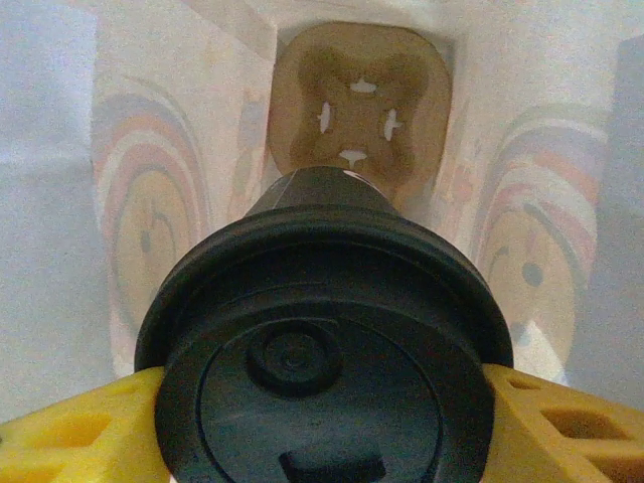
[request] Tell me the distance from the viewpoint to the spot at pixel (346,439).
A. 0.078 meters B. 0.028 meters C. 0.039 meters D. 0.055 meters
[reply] A
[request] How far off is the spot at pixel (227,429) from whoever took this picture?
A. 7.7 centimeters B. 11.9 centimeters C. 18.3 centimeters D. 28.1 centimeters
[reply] A
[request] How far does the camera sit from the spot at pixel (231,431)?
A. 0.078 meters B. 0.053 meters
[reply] A
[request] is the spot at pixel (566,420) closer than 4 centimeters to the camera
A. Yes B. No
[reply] B
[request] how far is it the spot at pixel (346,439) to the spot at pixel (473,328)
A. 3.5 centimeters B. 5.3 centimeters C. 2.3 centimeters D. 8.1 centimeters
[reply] A
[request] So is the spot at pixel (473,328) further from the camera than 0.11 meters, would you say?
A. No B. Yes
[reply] A
